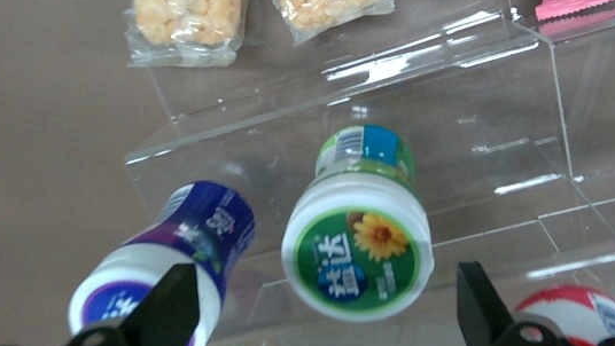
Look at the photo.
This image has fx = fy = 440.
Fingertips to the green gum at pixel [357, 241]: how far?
0.013 m
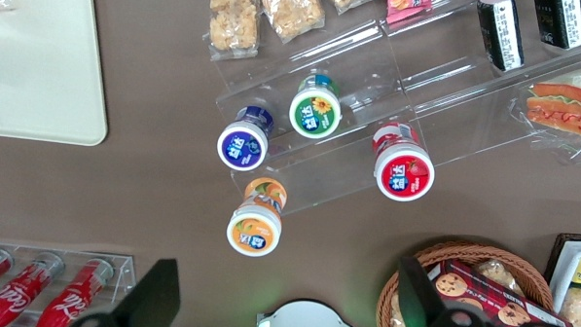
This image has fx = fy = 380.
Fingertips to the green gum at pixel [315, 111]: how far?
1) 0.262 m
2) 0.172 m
1) 0.262 m
